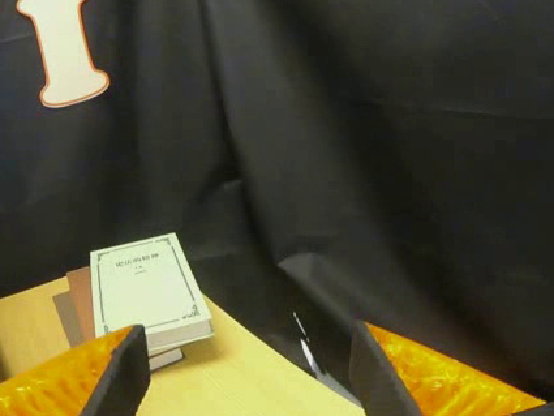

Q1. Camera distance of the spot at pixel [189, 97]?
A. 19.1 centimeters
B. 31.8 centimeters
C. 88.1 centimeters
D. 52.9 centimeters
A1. C.

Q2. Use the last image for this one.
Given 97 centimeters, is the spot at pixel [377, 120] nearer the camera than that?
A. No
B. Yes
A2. B.

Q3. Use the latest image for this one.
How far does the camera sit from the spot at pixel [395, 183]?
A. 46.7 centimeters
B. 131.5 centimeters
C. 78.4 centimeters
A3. C.

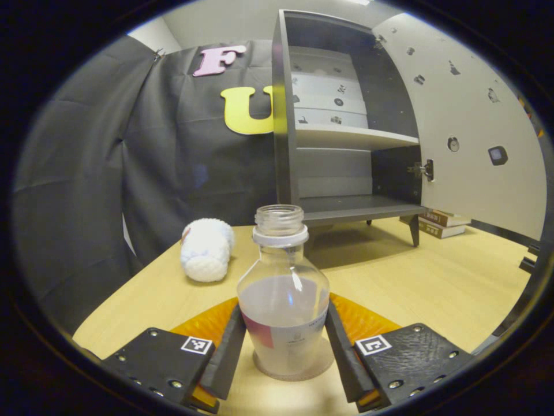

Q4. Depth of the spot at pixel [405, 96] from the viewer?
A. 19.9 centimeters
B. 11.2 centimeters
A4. B.

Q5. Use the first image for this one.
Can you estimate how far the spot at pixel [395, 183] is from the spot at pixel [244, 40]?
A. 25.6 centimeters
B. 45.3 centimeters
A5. B.

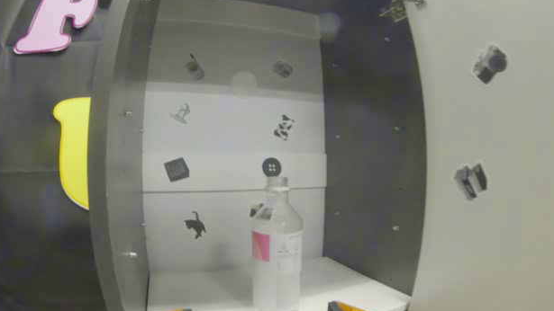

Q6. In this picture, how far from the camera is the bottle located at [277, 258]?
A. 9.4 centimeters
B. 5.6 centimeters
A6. A.

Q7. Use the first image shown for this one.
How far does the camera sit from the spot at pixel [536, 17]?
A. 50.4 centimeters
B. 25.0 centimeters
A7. A.

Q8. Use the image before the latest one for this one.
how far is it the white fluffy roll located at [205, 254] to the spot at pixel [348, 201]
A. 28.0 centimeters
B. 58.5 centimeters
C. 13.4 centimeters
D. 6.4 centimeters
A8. C.

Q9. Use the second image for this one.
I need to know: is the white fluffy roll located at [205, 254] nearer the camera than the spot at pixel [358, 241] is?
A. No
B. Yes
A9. B.

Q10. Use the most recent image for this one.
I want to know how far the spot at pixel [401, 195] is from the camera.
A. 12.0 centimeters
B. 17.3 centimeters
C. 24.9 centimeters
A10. A.

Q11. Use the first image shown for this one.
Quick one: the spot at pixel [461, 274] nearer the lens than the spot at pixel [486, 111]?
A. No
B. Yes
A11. A.

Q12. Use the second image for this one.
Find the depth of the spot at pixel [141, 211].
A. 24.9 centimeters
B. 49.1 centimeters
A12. A.

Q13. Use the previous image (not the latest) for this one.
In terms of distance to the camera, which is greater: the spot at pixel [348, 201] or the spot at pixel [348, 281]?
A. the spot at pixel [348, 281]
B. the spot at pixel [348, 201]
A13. B.

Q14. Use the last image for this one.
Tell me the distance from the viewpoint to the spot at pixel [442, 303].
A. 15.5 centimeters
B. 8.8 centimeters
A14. B.

